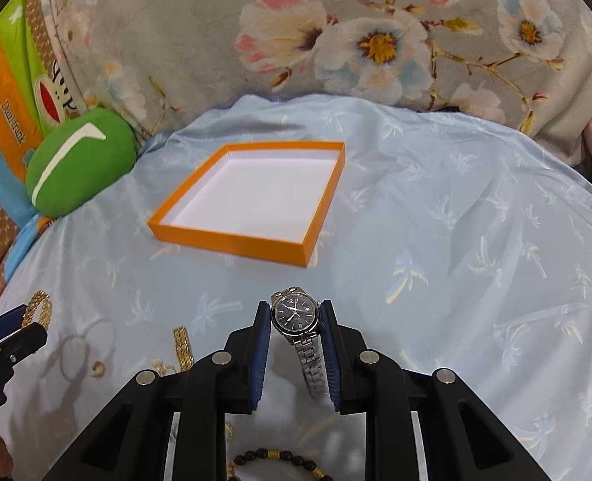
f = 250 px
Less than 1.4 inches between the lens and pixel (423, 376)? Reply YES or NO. NO
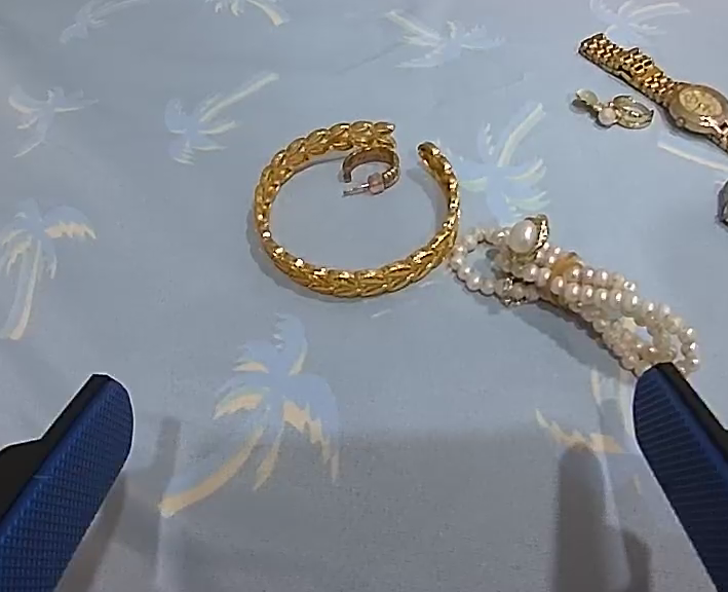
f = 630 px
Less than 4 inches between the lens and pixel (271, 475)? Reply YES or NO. NO
